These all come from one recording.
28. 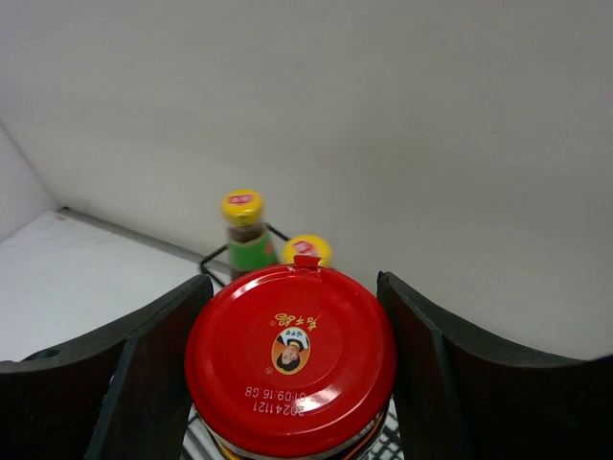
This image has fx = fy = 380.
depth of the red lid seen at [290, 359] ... 10.9 centimetres
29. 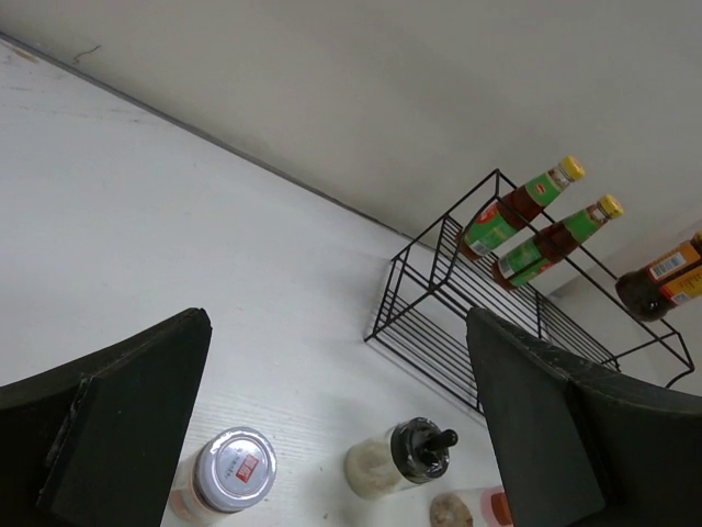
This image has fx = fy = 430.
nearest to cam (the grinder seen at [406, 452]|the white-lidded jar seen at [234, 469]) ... the white-lidded jar
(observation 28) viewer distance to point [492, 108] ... 33.7 centimetres
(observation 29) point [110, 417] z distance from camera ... 8.9 centimetres
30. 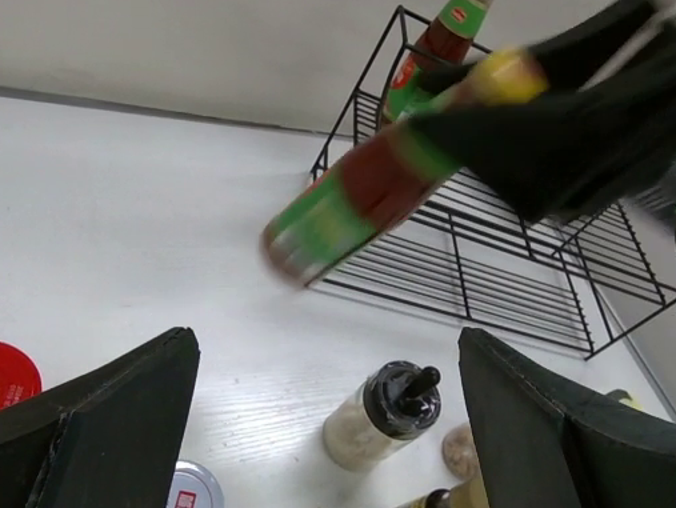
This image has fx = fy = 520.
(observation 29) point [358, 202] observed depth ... 80.0 centimetres
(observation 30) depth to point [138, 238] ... 53.3 centimetres
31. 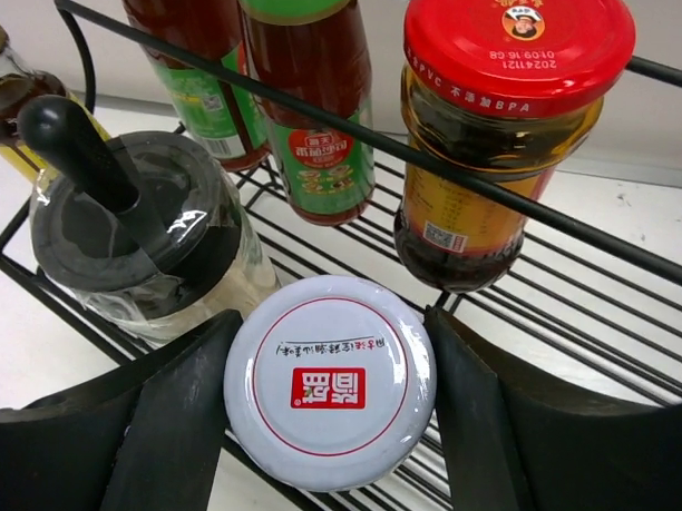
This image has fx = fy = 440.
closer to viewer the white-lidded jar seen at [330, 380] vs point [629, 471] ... point [629, 471]
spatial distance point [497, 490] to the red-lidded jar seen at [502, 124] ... 9.6 centimetres
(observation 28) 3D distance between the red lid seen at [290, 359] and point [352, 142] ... 34.6 centimetres
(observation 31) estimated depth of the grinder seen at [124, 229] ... 13.5 centimetres
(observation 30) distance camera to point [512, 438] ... 10.0 centimetres
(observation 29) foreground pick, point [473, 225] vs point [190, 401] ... point [190, 401]
